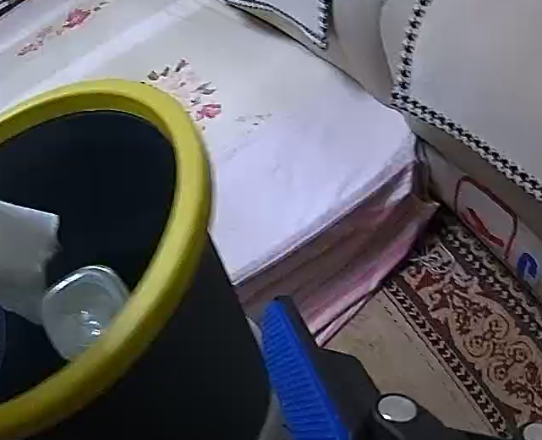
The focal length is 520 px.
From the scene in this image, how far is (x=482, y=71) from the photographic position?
1.905 ft

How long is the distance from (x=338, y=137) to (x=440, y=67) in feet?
0.974

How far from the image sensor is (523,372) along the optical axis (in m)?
0.759

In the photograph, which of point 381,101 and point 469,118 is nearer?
point 469,118

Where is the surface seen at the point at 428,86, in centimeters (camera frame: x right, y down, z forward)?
(21.9, -17.1, 66.5)

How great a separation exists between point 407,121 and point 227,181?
332mm

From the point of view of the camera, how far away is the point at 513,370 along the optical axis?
0.767 metres

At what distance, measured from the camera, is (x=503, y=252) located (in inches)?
30.99

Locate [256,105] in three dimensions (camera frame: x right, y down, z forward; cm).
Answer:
(-2.5, -23.0, 103.6)

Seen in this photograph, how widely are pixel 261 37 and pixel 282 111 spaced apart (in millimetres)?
298

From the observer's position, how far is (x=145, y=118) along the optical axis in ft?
0.933

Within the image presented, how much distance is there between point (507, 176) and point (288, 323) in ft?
1.857

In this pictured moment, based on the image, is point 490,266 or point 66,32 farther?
point 66,32

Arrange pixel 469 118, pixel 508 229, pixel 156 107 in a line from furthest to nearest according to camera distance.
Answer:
pixel 508 229
pixel 469 118
pixel 156 107

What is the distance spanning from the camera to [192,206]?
0.696 ft

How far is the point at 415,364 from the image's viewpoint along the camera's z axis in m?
0.826

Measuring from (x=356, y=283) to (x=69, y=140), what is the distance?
2.216 ft

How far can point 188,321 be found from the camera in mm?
234

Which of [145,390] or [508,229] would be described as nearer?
[145,390]

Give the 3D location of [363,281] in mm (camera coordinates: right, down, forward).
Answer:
(167, 109, 916)

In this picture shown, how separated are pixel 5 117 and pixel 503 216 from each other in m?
0.705

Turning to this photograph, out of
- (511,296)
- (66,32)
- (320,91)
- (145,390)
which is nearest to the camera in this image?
(145,390)

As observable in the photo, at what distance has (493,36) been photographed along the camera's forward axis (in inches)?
22.37
